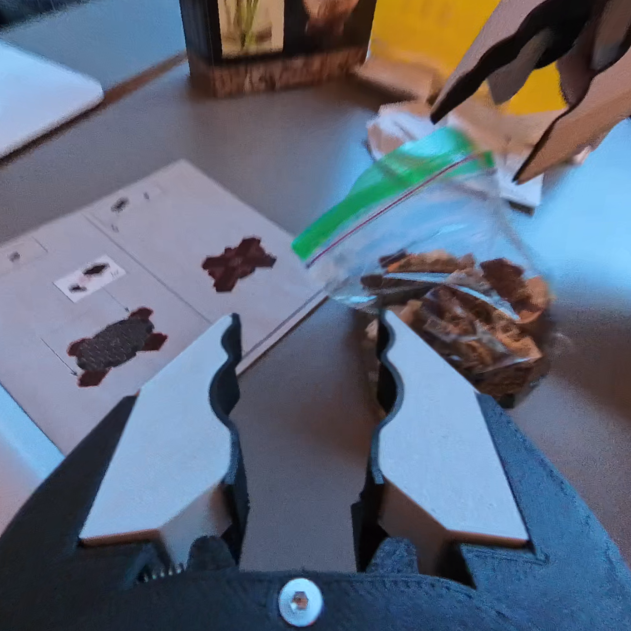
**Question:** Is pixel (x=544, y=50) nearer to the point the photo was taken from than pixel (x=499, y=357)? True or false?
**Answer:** False.

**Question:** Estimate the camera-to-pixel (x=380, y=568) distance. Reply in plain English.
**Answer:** The depth is 0.054 m.

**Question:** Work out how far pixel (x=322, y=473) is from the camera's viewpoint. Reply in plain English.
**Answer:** About 0.182 m.

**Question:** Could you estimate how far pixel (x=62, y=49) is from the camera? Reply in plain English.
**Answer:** 0.405 m from the camera.

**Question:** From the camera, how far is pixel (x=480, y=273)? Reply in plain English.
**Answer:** It's about 0.202 m away.

